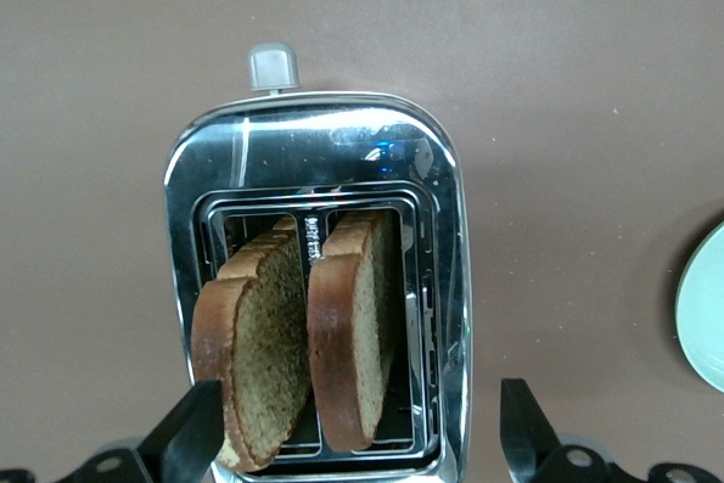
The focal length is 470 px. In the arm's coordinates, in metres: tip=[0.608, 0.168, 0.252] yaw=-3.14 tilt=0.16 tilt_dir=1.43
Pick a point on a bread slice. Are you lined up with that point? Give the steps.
Bread slice: pixel (250, 344)
Spot straight below the gripper: (375, 302)
Offset right in the picture ≈ -0.058 m
Offset up in the picture ≈ -0.013 m
Picture right, in the arm's axes = (cos(yaw), sin(yaw)) = (cos(-3.14), sin(-3.14)) = (-1.000, -0.002)
Picture up, in the arm's axes = (-sin(yaw), cos(yaw)) = (0.002, -1.000)
Move = offset right × picture right + offset up × picture up = -0.058 × (-1.000, -0.002) + (-0.013) × (0.002, -1.000) = (0.058, 0.013) m
New position = tip + move = (0.608, 0.168) + (0.058, 0.013) = (0.666, 0.181) m
Length of the move = √(0.058² + 0.013²) = 0.059 m
Lined up (within 0.02 m)? 0.059 ≥ 0.02, so no
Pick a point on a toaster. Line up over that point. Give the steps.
Toaster: pixel (301, 157)
Spot straight below the gripper: (375, 302)
Offset right in the picture ≈ -0.034 m
Offset up in the picture ≈ 0.071 m
Picture right, in the arm's axes = (cos(yaw), sin(yaw)) = (cos(-3.14), sin(-3.14)) = (-1.000, -0.002)
Picture up, in the arm's axes = (-sin(yaw), cos(yaw)) = (0.002, -1.000)
Move = offset right × picture right + offset up × picture up = -0.034 × (-1.000, -0.002) + 0.071 × (0.002, -1.000) = (0.034, -0.071) m
New position = tip + move = (0.608, 0.168) + (0.034, -0.071) = (0.642, 0.097) m
Length of the move = √(0.034² + (-0.071)²) = 0.079 m
Lined up to begin with (within 0.02 m)? 0.079 ≥ 0.02, so no
